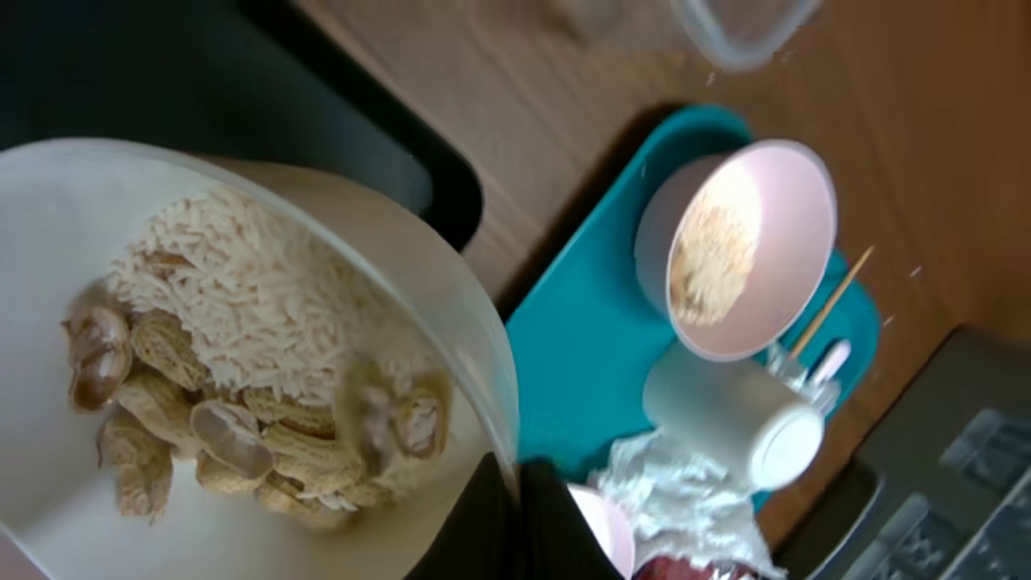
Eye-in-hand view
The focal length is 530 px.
- How far apart, point to point, are the white bowl @ column 778, row 168 and the teal tray @ column 588, row 331?
A. 0.14 m
B. 0.07 m
C. 0.28 m
- A.
- Grasp planning: width of the white bowl @ column 778, row 168?
A. 0.12 m
B. 0.05 m
C. 0.08 m
- A.
- In this picture, how far from the camera is the white bowl @ column 778, row 168?
A. 0.53 m
B. 0.28 m
- B.
- How far away does the teal tray @ column 588, row 331 sit from the point where this was shot?
A. 0.92 m
B. 0.31 m
C. 1.59 m
D. 0.54 m
- B.
